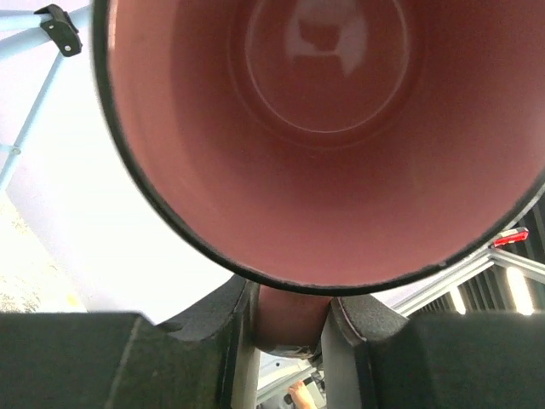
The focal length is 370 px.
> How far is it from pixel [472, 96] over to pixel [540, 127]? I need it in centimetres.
Looks like 2.3 centimetres.
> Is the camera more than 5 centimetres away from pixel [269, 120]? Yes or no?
Yes.
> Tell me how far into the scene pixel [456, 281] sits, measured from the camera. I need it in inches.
Close to 38.9 inches.
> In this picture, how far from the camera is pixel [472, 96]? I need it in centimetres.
Roughly 8.9 centimetres.
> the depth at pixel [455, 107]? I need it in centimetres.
Depth: 9.5 centimetres.
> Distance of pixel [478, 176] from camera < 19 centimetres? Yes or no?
Yes.
